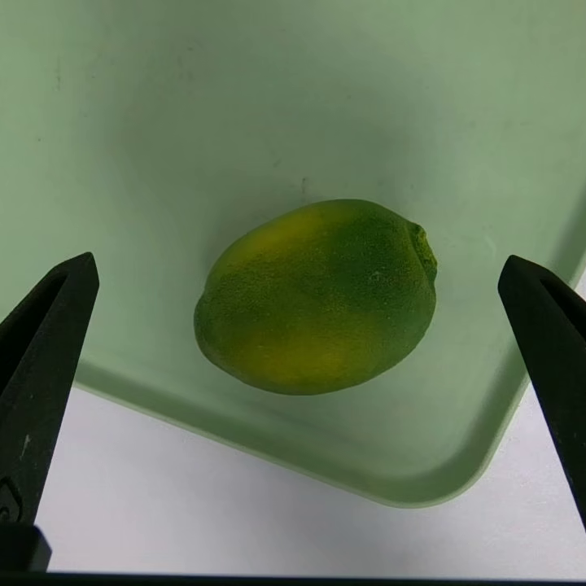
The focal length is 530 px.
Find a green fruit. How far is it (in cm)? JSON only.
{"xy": [317, 299], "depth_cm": 16.2}
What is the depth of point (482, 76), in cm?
19.9
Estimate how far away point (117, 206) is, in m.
0.228
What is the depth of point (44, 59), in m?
0.220
